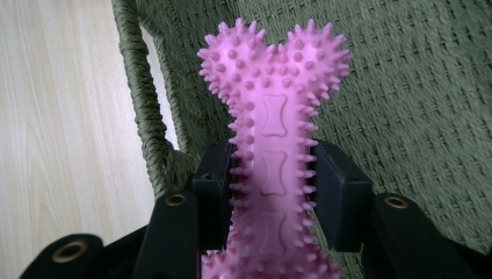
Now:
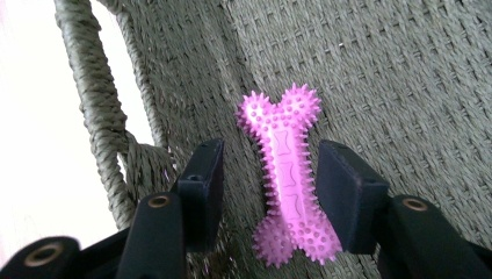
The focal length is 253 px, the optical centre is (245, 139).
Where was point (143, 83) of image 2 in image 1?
[173, 96]
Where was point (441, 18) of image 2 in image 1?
[427, 58]
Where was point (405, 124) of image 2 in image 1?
[391, 147]
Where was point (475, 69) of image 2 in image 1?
[452, 104]
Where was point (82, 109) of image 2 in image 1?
[137, 121]
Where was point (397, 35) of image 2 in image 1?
[389, 69]
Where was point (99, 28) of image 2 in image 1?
[147, 53]
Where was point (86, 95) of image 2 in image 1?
[141, 110]
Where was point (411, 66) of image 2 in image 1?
[399, 97]
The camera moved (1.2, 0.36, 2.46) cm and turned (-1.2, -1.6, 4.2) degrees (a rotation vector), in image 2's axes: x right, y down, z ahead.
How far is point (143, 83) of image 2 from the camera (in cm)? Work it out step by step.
Match in image 1: (173, 96)
Lens distortion: small
Corrected for the turn = (173, 96) rotated by (1.2, 1.6, -4.2) degrees = (177, 96)
Parallax in x = 177 − 143 = 34 px
Pixels from centre = 177 − 245 = -68 px
Depth = (focal length × move right − pixels from centre × move ahead) ÷ parallax = (253 × 1.2 − (-68) × 2.46) ÷ 34 = (303.6 − (-167.28)) ÷ 34 = 470.88 ÷ 34 = 13.8 cm
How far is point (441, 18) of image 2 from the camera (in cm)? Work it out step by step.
Match in image 1: (427, 58)
Lens distortion: small
Corrected for the turn = (427, 58) rotated by (1.2, 1.6, -4.2) degrees = (433, 37)
Parallax in y = 37 − 18 = 19 px
Pixels from centre = 37 − 139 = -102 px
Depth = (focal length × move down − pixels from centre × move ahead) ÷ parallax = (253 × 0.36 − (-102) × 2.46) ÷ 19 = (91.08 − (-250.92)) ÷ 19 = 342 ÷ 19 = 18.0 cm
